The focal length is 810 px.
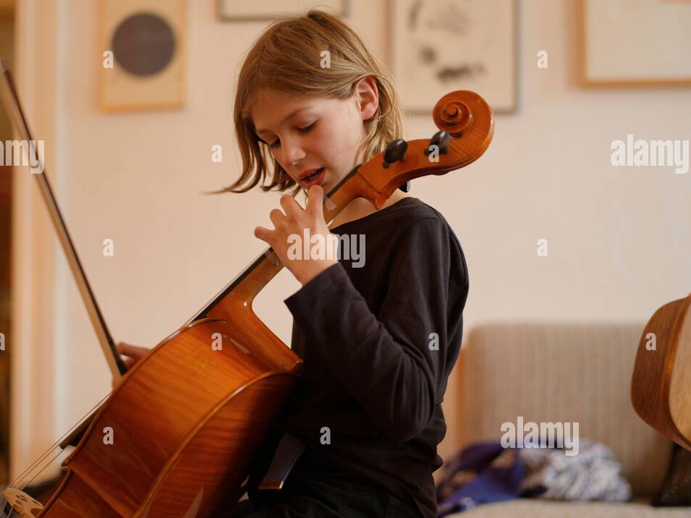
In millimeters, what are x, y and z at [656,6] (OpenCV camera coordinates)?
(904, -732, 2407)

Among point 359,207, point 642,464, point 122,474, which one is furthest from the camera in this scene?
point 642,464

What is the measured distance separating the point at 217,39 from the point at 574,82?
108 cm

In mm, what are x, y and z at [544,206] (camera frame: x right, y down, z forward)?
(588, -155, 2422)

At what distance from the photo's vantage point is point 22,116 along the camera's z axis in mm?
1388

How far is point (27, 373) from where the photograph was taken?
8.25ft

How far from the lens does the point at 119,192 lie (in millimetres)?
2507

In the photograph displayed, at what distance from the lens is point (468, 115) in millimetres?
1008

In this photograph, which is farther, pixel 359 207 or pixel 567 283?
pixel 567 283

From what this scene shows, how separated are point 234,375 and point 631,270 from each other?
5.77ft

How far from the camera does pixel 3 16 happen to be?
3230 mm

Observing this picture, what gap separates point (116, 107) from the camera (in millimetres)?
2496

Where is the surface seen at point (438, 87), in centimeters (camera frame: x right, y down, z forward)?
(28, -51, 244)

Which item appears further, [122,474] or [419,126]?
[419,126]

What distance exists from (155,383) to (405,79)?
1693 mm

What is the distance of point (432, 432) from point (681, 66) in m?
1.79

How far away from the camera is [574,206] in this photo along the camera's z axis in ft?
7.93

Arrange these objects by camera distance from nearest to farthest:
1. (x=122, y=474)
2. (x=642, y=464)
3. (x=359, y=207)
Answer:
(x=122, y=474) → (x=359, y=207) → (x=642, y=464)

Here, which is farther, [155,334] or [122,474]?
[155,334]

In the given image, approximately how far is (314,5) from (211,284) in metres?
0.90

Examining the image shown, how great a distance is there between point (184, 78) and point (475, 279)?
1.07 metres

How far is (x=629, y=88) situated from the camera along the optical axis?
7.91ft

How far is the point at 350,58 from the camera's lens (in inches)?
46.6
